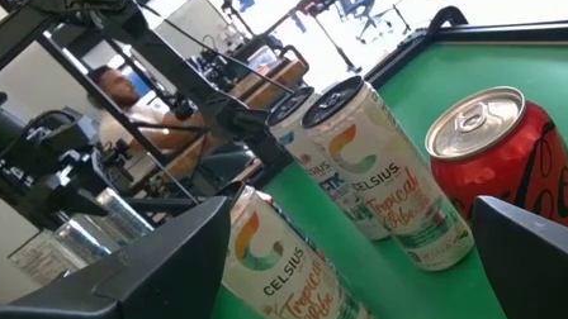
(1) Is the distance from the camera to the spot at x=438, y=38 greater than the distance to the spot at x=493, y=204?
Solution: Yes.
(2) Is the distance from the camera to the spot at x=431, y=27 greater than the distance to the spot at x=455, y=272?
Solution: Yes.
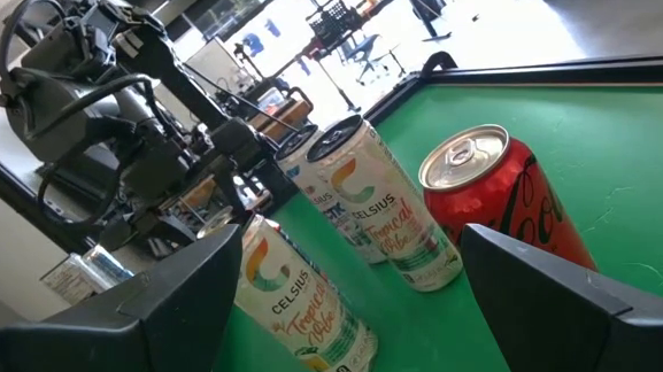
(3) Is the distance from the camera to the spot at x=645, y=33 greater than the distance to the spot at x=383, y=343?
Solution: Yes.
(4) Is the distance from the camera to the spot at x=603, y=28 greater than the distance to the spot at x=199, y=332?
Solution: Yes.
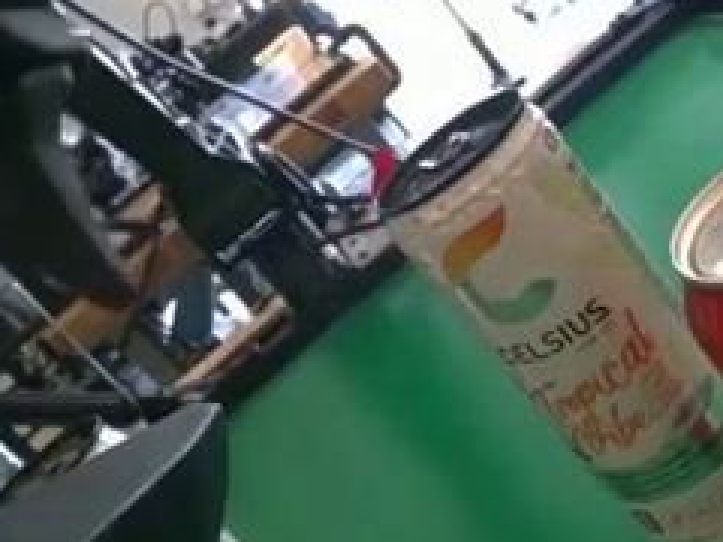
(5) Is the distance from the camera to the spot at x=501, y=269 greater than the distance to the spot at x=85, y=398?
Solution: No.
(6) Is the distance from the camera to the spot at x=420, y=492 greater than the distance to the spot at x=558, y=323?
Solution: Yes.
